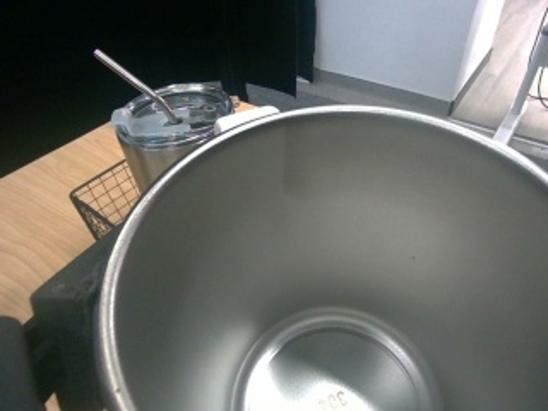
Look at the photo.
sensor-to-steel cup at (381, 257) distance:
4.2 inches
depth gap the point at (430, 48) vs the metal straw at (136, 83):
53.3 inches
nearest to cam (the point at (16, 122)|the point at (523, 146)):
the point at (16, 122)
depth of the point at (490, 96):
72.1 inches
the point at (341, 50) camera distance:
75.1 inches
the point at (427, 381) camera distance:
4.0 inches
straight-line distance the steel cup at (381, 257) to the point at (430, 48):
71.5 inches
